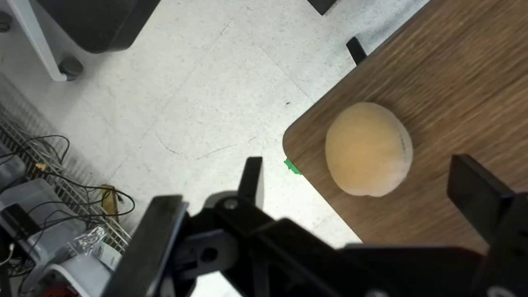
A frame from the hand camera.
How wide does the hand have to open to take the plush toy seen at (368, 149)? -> 4.7 cm
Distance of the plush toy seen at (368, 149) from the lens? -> 17.8 cm
